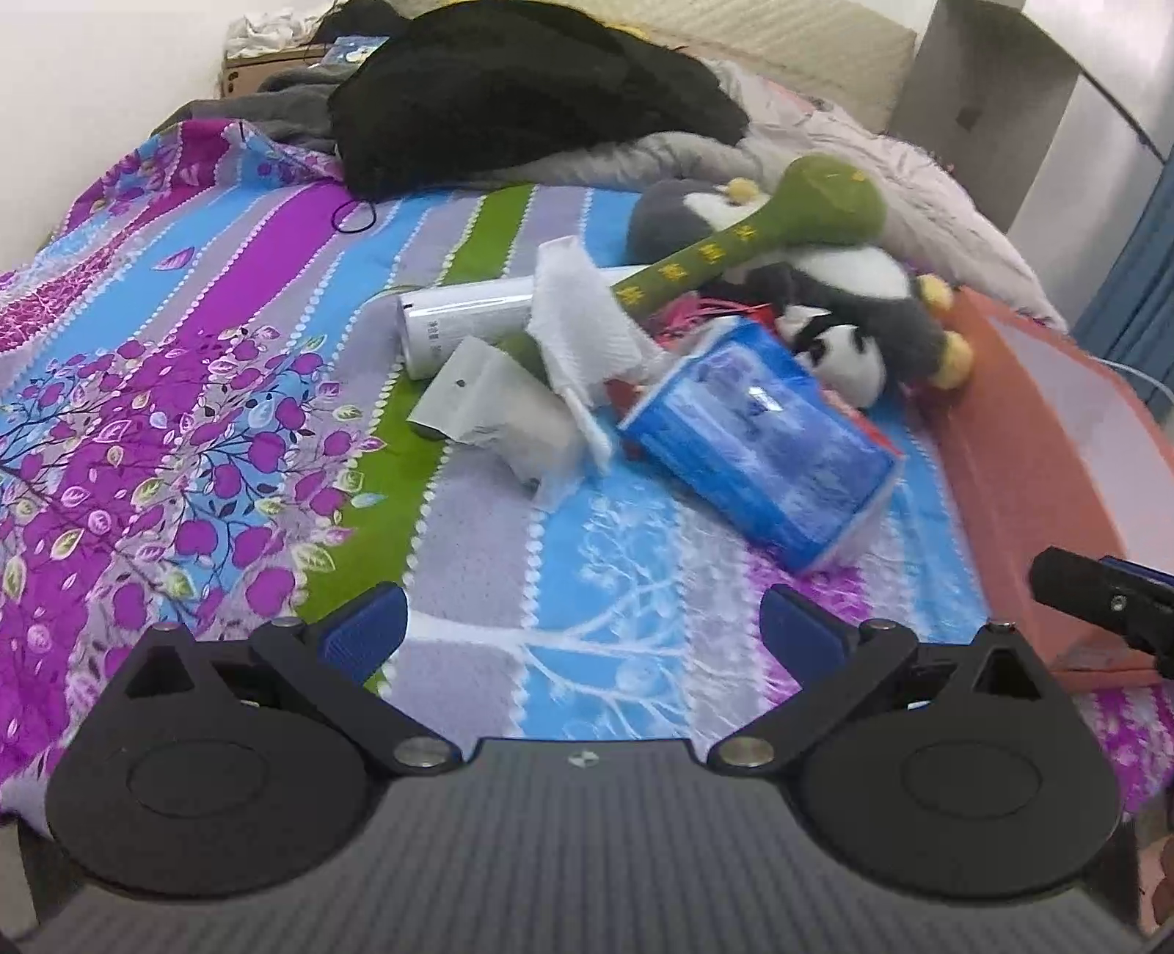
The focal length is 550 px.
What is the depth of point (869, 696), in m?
0.070
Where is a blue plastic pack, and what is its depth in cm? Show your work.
Position in the image: (755, 448)
Edges: (718, 515), (820, 387)
Span in pixels = √((820 − 718)² + (515 − 387)²) = 164 px
Real span ≈ 9.4 cm
Depth = focal length × real span ÷ span in pixels = 550 × 9.4 ÷ 164 = 31.5 cm
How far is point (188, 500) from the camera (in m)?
0.231
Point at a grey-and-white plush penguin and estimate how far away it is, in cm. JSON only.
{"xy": [850, 293], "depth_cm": 38.5}
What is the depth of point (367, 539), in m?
0.244
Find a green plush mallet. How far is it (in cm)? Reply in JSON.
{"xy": [755, 234], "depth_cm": 37.6}
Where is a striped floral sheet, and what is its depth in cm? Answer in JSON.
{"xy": [183, 411], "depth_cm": 28.0}
